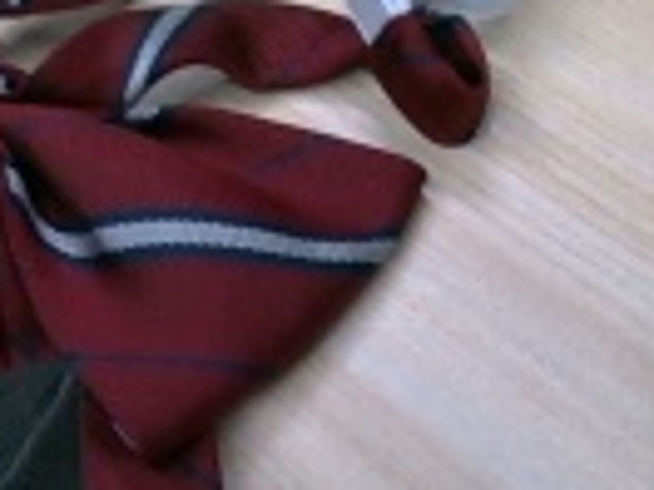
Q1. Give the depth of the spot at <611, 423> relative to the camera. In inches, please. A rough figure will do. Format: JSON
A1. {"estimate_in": 5}

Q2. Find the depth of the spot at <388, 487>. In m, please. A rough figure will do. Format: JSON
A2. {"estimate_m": 0.13}

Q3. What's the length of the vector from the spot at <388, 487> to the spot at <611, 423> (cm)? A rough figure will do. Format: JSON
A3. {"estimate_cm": 3}

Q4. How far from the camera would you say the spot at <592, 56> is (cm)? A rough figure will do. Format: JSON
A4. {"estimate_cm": 17}

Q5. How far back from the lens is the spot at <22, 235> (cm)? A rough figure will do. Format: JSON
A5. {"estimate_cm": 15}

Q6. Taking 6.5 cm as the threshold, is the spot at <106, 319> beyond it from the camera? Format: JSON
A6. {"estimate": true}

